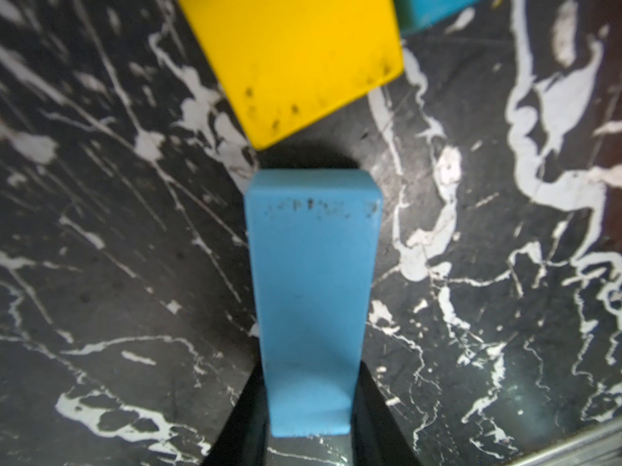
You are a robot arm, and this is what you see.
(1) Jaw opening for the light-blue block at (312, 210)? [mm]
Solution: 28mm.
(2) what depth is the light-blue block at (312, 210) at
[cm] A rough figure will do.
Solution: 5cm.
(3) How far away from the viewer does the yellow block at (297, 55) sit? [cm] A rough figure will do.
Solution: 4cm.
